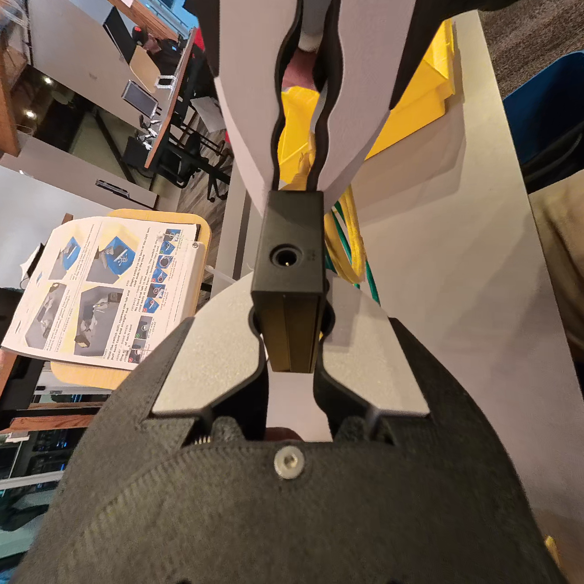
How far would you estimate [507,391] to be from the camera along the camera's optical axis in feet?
0.735

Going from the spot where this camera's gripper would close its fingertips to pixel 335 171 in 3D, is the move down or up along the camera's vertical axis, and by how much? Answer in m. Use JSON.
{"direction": "up", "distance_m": 0.040}

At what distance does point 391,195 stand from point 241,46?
0.338 metres

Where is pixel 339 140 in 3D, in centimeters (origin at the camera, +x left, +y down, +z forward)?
(-1.9, -6.1, 9.8)

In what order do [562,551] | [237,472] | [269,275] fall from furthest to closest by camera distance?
[562,551] > [269,275] > [237,472]

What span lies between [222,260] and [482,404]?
2.380 feet

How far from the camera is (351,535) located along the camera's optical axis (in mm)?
40

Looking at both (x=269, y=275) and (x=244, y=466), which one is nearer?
(x=244, y=466)

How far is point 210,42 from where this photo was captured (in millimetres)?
86

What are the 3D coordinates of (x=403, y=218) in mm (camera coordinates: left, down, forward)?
(-158, -105, 348)

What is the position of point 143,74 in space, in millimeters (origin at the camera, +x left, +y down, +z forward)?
(1295, -1900, 2139)

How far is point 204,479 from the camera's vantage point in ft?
0.153

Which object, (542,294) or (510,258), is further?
(510,258)

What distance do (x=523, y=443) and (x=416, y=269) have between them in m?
0.193

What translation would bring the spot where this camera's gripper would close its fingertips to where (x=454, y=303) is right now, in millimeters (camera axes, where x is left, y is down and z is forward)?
(-181, 23, 131)

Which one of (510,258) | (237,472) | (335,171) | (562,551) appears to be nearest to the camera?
(237,472)

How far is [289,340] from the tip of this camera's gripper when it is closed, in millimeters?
55

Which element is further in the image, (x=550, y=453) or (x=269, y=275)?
(x=550, y=453)

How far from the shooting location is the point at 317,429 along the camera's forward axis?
1.199 feet

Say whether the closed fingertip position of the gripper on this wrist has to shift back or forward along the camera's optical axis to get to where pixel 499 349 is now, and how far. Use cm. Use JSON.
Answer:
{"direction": "forward", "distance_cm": 9.2}

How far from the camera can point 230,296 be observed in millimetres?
104

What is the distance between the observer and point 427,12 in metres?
0.085

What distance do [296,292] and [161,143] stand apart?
286.1 centimetres

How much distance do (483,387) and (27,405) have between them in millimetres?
1877

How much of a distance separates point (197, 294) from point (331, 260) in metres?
0.379

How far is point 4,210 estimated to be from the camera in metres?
3.386

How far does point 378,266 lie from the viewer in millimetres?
359
